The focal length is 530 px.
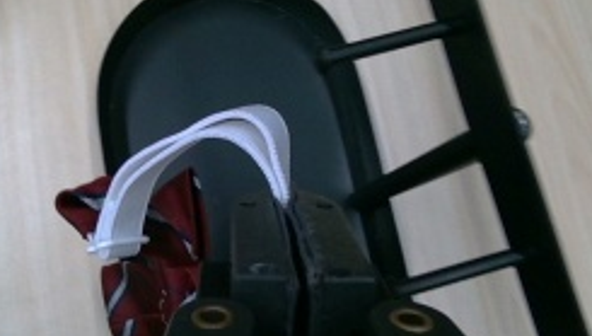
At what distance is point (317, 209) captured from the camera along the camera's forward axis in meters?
0.103

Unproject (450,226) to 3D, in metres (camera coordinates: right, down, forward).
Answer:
(0.096, 0.037, 0.345)

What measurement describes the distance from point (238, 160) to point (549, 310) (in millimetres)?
208

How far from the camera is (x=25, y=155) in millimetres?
306

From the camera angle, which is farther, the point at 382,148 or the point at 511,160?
the point at 382,148

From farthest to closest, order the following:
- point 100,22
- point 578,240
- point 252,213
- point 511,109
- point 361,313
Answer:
point 578,240 → point 100,22 → point 511,109 → point 252,213 → point 361,313

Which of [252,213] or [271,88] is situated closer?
[252,213]

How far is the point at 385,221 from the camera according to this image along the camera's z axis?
12.22 inches

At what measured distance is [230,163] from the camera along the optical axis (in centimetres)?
32.5

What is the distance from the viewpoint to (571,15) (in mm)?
388

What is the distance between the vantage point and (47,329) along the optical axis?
0.947 ft

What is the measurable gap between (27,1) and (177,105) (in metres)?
0.121

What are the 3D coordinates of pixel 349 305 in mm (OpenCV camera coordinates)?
(7, 20, 76)

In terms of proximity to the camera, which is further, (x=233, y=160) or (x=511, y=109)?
(x=233, y=160)

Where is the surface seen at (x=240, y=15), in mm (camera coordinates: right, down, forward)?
(-37, -98, 342)

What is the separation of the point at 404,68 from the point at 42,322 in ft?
0.912

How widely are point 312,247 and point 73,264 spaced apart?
0.843 ft

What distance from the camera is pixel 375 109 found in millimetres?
352

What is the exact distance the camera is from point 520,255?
0.495 ft

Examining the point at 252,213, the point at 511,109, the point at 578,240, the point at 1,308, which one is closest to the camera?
the point at 252,213

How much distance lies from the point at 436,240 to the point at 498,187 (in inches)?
7.44

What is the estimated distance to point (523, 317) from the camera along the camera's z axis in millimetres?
341

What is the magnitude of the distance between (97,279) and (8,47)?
15.9 cm
